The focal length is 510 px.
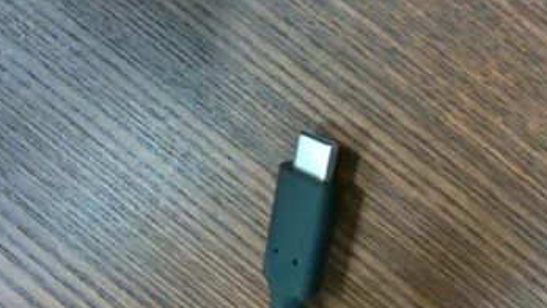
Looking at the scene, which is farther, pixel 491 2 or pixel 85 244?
pixel 85 244

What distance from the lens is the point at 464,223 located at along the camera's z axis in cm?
8.5

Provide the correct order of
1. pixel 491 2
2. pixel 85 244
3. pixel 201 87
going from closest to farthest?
1. pixel 491 2
2. pixel 201 87
3. pixel 85 244

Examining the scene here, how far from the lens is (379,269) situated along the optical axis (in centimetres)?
9.4

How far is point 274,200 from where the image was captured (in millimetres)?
92

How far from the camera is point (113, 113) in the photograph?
108 millimetres

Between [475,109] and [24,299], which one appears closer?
[475,109]

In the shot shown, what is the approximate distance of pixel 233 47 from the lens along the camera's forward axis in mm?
94

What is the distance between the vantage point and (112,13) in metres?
0.10

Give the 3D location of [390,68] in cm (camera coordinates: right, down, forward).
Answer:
(2.0, -1.4, 8.4)

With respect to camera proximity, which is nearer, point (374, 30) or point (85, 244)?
point (374, 30)

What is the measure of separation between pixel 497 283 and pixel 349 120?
0.04 meters

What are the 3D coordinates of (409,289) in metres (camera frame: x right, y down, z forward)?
(0.026, 0.026, 0.093)

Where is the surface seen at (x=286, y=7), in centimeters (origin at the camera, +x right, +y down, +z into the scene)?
(0.3, -2.5, 8.8)

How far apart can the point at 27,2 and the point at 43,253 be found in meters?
0.06

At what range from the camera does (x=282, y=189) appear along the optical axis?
0.09 m

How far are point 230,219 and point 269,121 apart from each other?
2.2 cm

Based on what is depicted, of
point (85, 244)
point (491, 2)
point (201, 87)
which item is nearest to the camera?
point (491, 2)

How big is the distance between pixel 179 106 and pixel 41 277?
60 mm

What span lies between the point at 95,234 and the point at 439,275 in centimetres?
7.5

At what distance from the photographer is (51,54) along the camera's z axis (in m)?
0.11

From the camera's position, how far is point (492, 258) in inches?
3.34

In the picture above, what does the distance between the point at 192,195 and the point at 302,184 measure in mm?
28
